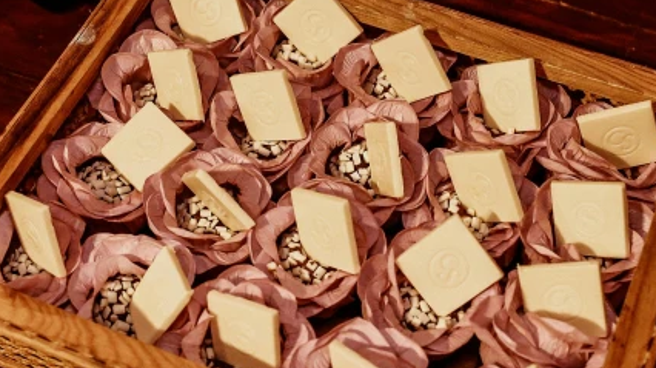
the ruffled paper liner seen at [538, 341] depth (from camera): 0.640m.
